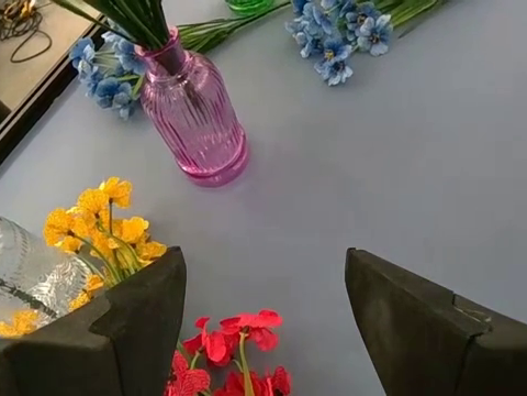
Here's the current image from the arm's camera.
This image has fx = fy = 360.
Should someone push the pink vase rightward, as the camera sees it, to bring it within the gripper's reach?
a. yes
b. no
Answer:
a.
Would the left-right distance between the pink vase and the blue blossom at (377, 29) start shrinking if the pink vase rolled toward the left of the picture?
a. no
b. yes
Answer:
a.
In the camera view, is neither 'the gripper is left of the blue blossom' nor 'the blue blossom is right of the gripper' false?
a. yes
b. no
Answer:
a.
